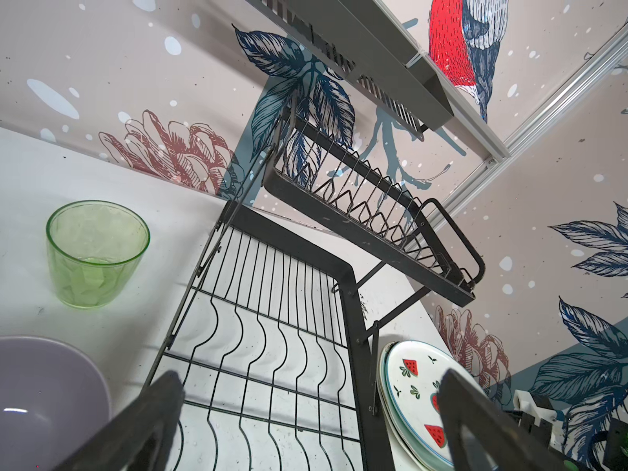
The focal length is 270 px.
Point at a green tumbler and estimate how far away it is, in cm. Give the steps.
Location: (99, 236)
Edges: (96, 200), (102, 305)
Apparent span = sqrt((102 - 96)^2 + (305 - 200)^2) = 105 px
Physical span: about 10.8 cm
Distance = focal length * physical span / apparent span = 270 * 10.8 / 105 = 27.8 cm
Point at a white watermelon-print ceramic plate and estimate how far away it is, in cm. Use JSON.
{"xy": [418, 364], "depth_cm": 52.0}
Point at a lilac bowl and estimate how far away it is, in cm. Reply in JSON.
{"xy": [20, 391], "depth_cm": 18.5}
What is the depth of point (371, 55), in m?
0.340
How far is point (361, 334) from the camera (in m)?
0.448
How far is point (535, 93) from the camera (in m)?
0.654
